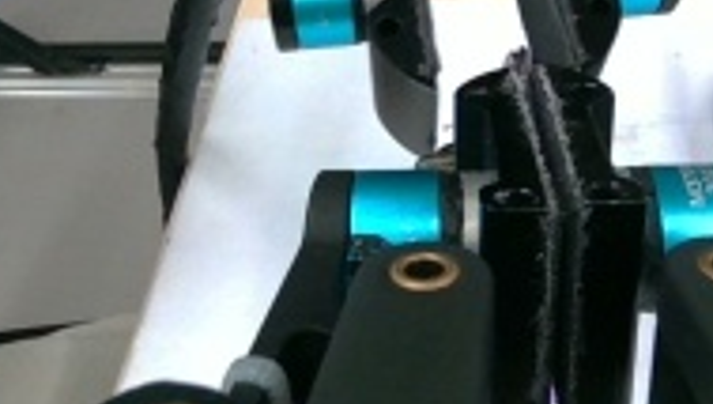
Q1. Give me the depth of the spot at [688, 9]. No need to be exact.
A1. around 20 inches

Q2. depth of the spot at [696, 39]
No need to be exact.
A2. around 19 inches

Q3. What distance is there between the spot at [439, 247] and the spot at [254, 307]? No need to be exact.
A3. around 13 inches

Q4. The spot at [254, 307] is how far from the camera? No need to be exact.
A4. around 16 inches

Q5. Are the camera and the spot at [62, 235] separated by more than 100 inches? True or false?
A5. false

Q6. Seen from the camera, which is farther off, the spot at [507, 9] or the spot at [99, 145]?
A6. the spot at [99, 145]

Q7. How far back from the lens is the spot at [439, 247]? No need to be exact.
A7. around 3 inches

